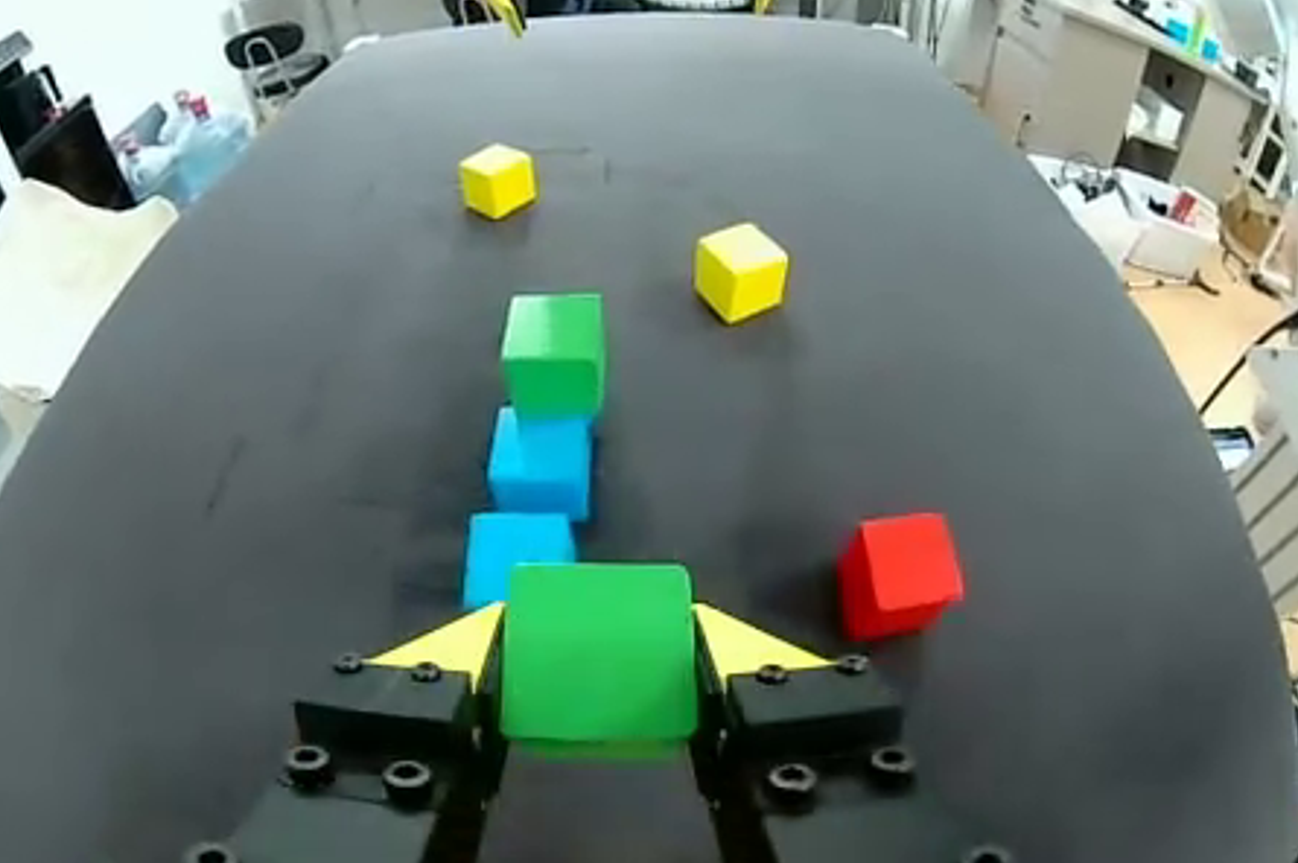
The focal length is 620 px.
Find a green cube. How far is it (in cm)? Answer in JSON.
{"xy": [599, 637], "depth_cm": 9.3}
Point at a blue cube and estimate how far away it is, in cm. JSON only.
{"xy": [506, 540], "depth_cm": 18.1}
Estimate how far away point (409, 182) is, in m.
0.391
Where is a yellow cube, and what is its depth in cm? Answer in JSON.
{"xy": [739, 278], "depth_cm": 25.9}
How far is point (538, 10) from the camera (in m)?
1.679
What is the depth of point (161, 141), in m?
1.625
